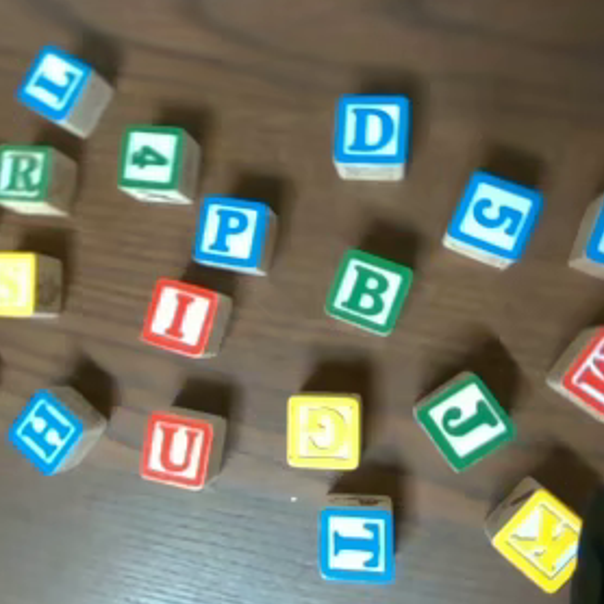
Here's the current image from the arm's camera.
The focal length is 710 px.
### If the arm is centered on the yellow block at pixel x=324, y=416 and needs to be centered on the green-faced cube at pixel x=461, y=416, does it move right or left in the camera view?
right

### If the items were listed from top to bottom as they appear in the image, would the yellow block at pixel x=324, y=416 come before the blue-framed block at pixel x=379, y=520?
yes

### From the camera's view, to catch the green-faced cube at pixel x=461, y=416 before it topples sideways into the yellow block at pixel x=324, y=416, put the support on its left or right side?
left

